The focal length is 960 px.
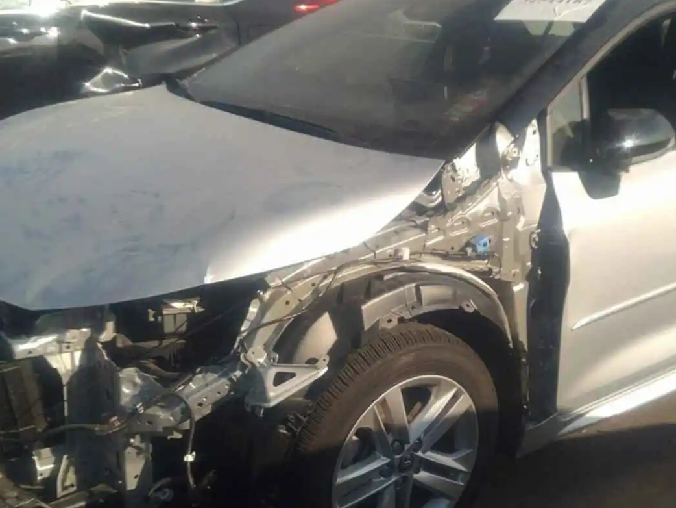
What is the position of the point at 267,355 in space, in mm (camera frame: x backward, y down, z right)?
(-2368, 250, -172)

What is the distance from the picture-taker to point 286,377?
92.1 inches

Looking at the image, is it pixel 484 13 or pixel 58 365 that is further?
pixel 484 13

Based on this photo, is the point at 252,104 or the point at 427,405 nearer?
the point at 427,405

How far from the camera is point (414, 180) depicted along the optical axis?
8.72ft

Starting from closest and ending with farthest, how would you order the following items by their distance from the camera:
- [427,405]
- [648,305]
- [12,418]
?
[12,418], [427,405], [648,305]

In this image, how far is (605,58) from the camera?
123 inches

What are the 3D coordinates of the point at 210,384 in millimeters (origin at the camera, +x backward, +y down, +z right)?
(-2302, 311, -303)

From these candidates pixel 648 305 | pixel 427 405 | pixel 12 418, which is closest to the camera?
pixel 12 418

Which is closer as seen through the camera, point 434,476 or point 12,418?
point 12,418

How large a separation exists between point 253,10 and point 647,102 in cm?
312

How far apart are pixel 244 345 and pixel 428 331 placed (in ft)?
1.81

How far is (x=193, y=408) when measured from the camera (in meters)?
2.27

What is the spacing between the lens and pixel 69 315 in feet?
7.73

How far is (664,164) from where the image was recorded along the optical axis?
3.15 meters

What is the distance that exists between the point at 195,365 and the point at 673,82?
225 centimetres

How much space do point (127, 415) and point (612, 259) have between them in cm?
159

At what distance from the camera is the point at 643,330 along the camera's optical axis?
3246 mm

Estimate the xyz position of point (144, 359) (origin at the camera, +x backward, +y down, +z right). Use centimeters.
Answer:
(-242, 26, -48)

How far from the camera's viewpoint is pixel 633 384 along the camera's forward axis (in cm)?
331

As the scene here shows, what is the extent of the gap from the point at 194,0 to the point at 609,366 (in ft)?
12.6

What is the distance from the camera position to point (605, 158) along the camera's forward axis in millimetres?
2923

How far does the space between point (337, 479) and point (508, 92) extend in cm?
129
